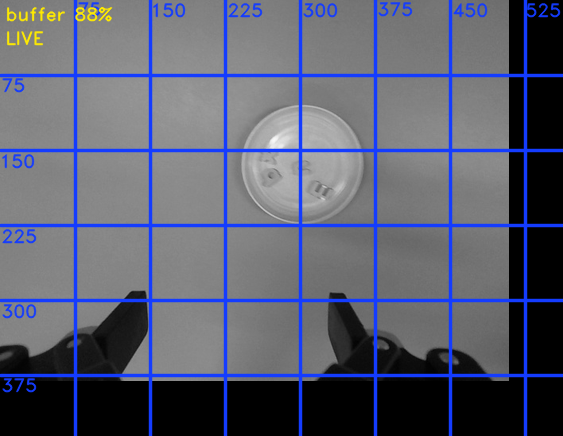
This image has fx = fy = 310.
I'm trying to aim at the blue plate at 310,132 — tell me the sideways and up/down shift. Right 10.1 cm and up 13.6 cm.
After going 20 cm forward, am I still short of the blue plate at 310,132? Yes.
